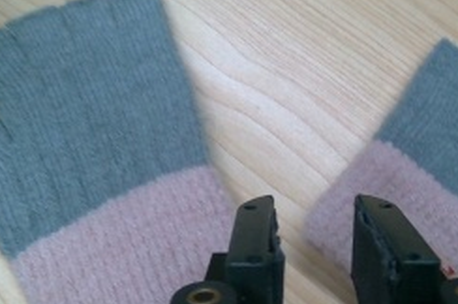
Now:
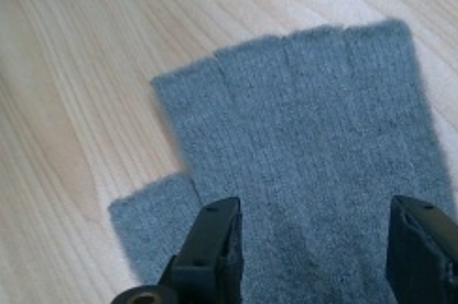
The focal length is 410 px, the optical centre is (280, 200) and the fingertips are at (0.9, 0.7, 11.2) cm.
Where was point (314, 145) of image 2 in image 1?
[91, 78]
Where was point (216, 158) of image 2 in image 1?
[16, 99]
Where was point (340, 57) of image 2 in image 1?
[106, 15]
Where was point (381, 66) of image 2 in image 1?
[138, 17]
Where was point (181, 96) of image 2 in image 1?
out of view
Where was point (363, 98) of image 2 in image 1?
[126, 41]
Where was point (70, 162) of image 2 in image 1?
out of view
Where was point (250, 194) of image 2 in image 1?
[44, 118]
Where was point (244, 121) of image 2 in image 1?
[36, 70]
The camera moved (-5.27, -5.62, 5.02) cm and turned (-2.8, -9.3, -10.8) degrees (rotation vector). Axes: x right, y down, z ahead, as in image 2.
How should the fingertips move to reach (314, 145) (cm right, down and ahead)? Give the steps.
Same point in image 1: (91, 78)
Lens distortion: small
Without the rotation = (91, 78) rotated by (2.8, 9.3, 10.8) degrees = (190, 37)
Shift in x = 190 - 314 = -124 px
Pixels from centre = 190 - 280 = -90 px
Depth = (focal length * move right - pixels from centre * move ahead) / shift = (410 * (-5.27) - (-90) * 5.02) / (-124) = (-2160.7 - (-451.8)) / (-124) = -1708.9 / (-124) = 13.8 cm
Right of the camera = (x - centre x) * depth / focal length = (314 - 280) * 13.8 / 410 = 1.1 cm
Down from the camera = (y - centre y) * depth / focal length = (145 - 200) * 13.8 / 410 = -1.9 cm
Offset = (right, down, depth) - fingertips = (1.1, -1.9, 13.8) - (0.9, 0.7, 11.2) = (0.2, -2.6, 2.6) cm
Between the fingers? no
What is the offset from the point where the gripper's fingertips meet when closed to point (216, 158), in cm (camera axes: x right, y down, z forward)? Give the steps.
Same point in image 1: (16, 99)
Lens distortion: small
Without the rotation = (16, 99) rotated by (2.8, 9.3, 10.8) degrees = (121, 48)
Shift in y = 48 - 158 = -110 px
Pixels from centre = 48 - 200 = -152 px
Depth = (focal length * move down - pixels from centre * move ahead) / shift = (410 * (-5.62) - (-152) * 5.02) / (-110) = (-2304.2 - (-763.04)) / (-110) = -1541.16 / (-110) = 14.0 cm
Right of the camera = (x - centre x) * depth / focal length = (216 - 280) * 14.0 / 410 = -2.2 cm
Down from the camera = (y - centre y) * depth / focal length = (158 - 200) * 14.0 / 410 = -1.4 cm
Offset = (right, down, depth) - fingertips = (-2.2, -1.4, 14.0) - (0.9, 0.7, 11.2) = (-3.1, -2.1, 2.8) cm
Between the fingers? no
